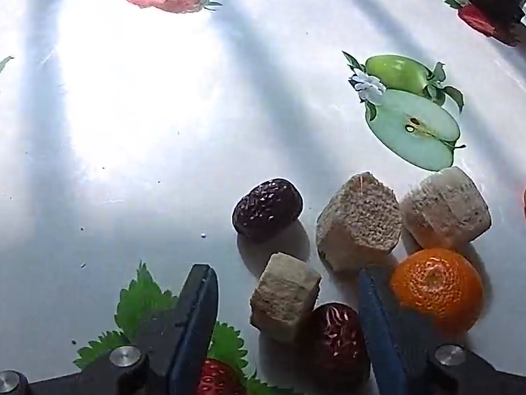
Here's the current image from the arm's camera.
If this photo were mirrored horizontally, which would appear on the left, the bright tangerine seen at [438, 288] or the glossy red date seen at [339, 343]? The bright tangerine.
From the viewpoint of someone standing in front of the camera but facing toward the lens, on which side, right or left, does the bright tangerine seen at [438, 288] sit relative to the dark wrinkled date seen at [267, 198]? Left.
